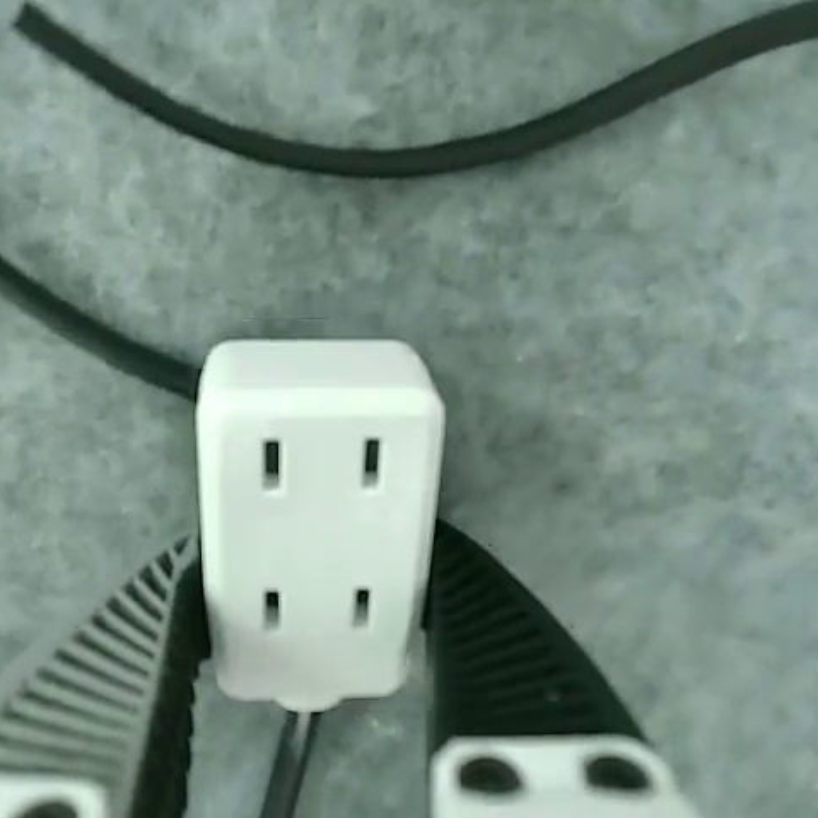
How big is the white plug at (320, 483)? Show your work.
Actual size ≈ 5.3 cm
Edges: (320, 342), (320, 709)
Size in pixels = 709 − 342 = 367 px
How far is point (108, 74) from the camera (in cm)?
9.7
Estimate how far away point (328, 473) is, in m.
0.10
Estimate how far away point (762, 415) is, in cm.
12.9
